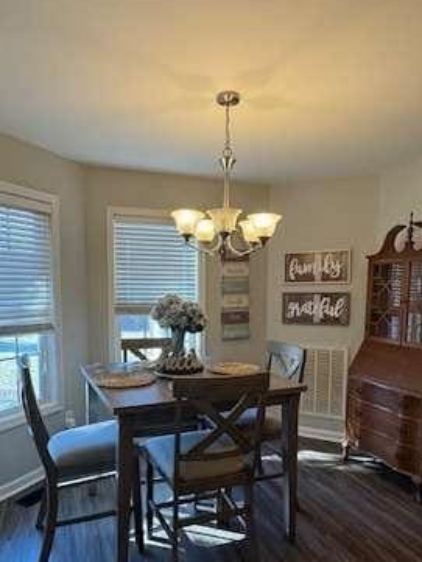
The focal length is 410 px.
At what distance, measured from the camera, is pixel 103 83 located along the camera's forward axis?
221 centimetres

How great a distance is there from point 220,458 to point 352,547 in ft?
3.42

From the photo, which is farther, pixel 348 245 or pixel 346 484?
pixel 348 245

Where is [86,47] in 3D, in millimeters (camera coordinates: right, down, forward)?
(-546, -996, 1895)

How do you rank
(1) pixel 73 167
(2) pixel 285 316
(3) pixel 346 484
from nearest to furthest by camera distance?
(3) pixel 346 484 < (1) pixel 73 167 < (2) pixel 285 316

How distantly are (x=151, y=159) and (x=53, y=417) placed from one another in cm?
224

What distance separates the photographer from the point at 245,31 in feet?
5.84

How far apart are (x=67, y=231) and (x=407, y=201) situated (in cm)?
281

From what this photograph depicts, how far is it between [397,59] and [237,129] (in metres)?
1.06

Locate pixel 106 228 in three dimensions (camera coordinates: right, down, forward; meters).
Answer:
(-0.92, -0.44, 3.65)

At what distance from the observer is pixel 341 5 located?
1629 mm

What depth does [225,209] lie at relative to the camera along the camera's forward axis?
7.58 feet

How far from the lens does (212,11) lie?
5.42 ft

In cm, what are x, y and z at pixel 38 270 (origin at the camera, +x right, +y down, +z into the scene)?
(-133, -6, 313)

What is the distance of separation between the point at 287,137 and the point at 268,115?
40 centimetres

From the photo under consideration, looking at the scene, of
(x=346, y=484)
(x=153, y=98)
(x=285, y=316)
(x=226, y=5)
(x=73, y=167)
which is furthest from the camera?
(x=285, y=316)

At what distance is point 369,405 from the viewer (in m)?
3.15

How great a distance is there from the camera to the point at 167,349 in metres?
2.81

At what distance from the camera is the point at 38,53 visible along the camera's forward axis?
194 centimetres

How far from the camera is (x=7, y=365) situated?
2892mm

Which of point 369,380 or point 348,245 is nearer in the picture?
point 369,380

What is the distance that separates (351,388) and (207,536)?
66.9 inches

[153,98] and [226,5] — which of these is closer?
[226,5]
